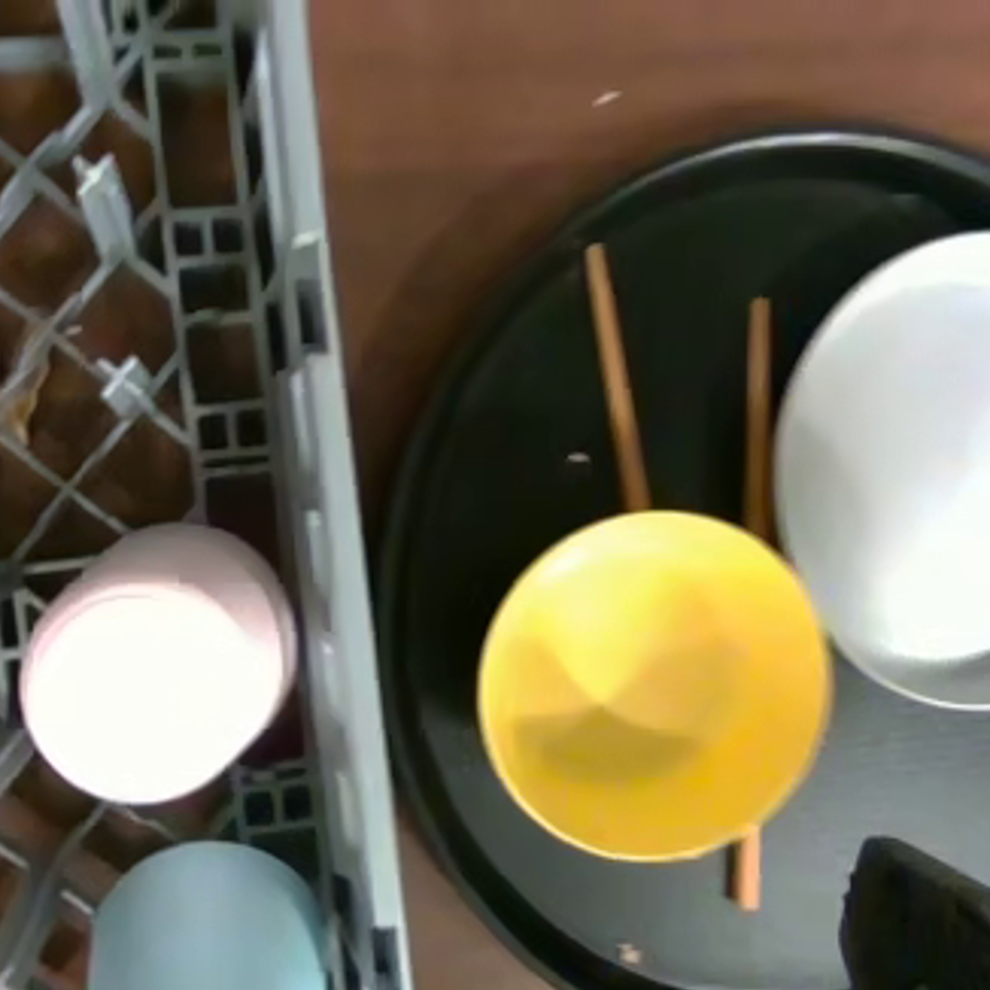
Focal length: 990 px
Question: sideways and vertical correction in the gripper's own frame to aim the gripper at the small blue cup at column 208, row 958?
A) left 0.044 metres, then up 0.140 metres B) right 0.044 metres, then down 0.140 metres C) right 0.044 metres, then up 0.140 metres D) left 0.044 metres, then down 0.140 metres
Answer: D)

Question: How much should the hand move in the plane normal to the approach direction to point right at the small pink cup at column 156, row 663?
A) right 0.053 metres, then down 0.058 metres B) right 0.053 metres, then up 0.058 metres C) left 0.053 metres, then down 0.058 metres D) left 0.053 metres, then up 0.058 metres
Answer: C)

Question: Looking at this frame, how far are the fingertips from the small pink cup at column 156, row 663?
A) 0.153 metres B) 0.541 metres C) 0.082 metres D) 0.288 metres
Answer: A)

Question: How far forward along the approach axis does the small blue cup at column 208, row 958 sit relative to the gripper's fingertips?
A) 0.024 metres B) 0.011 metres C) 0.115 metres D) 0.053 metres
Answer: C)

